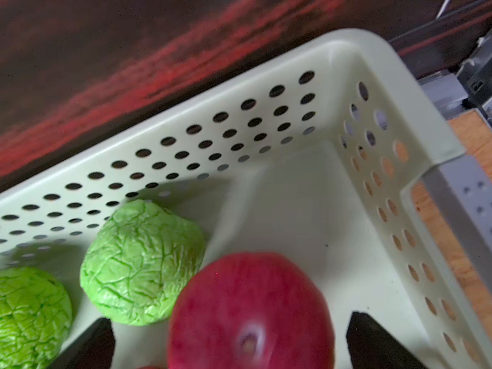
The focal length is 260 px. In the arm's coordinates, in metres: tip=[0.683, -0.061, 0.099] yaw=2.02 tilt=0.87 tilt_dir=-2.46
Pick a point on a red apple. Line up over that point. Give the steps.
Red apple: pixel (251, 333)
Spot straight below the gripper: (227, 329)
Offset right in the image ≈ 0.010 m
Offset up in the image ≈ 0.000 m
Image right, in the arm's axes = (cos(yaw), sin(yaw)) = (cos(2.02), sin(2.02)) = (-0.434, 0.901)
Image up, in the arm's axes = (-sin(yaw), cos(yaw)) = (-0.901, -0.434)
Move = offset right × image right + offset up × image up = 0.010 × (-0.434, 0.901) + 0.000 × (-0.901, -0.434) = (-0.004, 0.009) m
New position = tip + move = (0.683, -0.061) + (-0.004, 0.009) = (0.679, -0.052) m
Distance to move = √((-0.004)² + 0.009²) = 0.010 m
Lined up already (within 0.02 m)? 0.010 < 0.02, so yes
